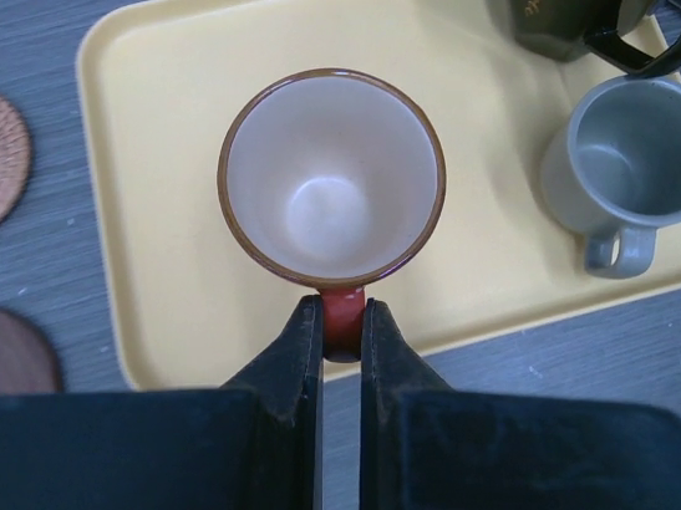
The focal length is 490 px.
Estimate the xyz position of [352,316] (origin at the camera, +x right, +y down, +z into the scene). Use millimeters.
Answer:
(3, 17, 133)

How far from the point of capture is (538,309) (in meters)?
0.238

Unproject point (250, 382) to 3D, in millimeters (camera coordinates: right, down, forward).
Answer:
(-15, 22, 84)

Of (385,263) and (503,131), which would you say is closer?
(385,263)

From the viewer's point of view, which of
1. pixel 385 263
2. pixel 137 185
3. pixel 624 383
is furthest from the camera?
pixel 137 185

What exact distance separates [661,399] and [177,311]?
0.239 metres

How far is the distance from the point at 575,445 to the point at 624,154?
0.826 ft

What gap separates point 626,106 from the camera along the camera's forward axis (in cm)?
21.8

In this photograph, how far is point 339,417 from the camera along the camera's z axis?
233 millimetres

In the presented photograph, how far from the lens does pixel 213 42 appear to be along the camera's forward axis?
27.2 cm

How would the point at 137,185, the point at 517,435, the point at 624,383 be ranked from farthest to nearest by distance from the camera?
the point at 137,185 → the point at 624,383 → the point at 517,435

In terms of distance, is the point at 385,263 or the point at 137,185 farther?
the point at 137,185

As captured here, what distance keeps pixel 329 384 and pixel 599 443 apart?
210mm

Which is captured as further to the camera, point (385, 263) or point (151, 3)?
point (151, 3)

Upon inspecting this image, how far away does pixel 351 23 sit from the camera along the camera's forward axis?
27.3 centimetres

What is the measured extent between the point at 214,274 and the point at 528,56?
0.676ft

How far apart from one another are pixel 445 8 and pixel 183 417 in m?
0.291

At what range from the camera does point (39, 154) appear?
265mm

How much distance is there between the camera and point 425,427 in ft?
0.138

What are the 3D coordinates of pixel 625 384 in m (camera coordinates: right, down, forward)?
(0.137, 0.063, 0.232)

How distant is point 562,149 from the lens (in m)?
0.205

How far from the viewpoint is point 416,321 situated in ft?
0.784

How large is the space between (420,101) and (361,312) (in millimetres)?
167
